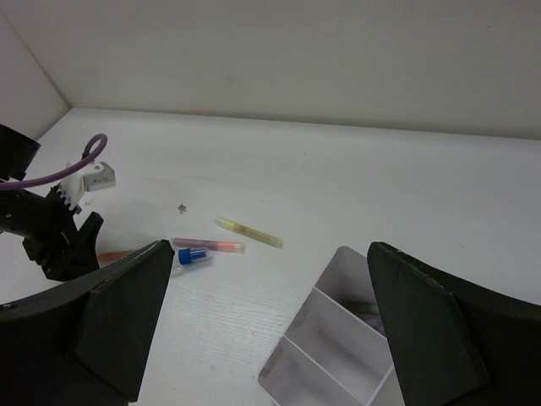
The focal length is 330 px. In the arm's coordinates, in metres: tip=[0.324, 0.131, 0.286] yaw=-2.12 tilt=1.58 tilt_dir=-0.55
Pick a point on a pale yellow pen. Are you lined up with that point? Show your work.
Pale yellow pen: pixel (228, 224)
Spot straight below the gripper: (310, 392)
Error right in the image ≈ -0.112 m
Error up in the image ≈ 0.241 m
Image right, in the arm's axes = (cos(yaw), sin(yaw)) = (cos(-2.12), sin(-2.12)) = (-0.522, -0.853)
Image up, in the arm's axes = (-sin(yaw), cos(yaw)) = (0.853, -0.522)
Move = error right × image right + error up × image up = -0.112 × (-0.522, -0.853) + 0.241 × (0.853, -0.522) = (0.264, -0.030) m
New position = tip + move = (0.324, 0.131) + (0.264, -0.030) = (0.588, 0.101) m
Length of the move = √(0.264² + (-0.030)²) = 0.266 m
Lined up (within 0.02 m)? 0.266 ≥ 0.02, so no
